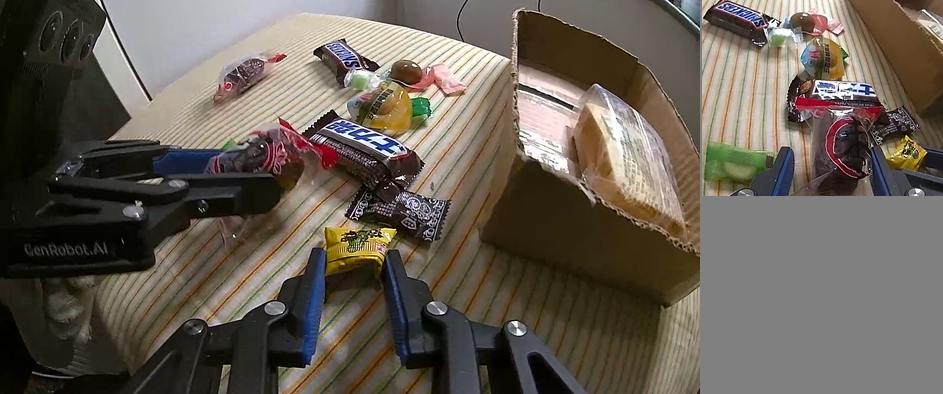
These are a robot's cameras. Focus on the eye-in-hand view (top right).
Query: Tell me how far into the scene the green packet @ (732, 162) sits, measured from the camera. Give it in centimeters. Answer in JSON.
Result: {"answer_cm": 12.3}
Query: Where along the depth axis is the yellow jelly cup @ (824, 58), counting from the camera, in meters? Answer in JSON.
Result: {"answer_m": 0.186}
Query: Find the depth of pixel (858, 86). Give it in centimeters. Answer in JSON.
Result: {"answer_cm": 17.6}
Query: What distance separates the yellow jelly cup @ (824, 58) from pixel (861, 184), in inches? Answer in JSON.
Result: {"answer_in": 4.5}
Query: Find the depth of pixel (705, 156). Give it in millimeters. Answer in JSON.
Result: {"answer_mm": 124}
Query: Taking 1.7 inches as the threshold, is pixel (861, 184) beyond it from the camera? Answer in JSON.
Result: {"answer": true}
